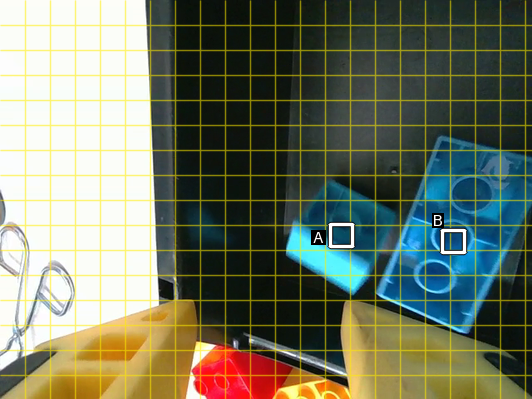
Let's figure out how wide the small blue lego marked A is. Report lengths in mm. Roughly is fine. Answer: It's about 32 millimetres across.
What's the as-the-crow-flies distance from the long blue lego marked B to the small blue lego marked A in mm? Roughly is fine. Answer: Somewhere around 38 millimetres.
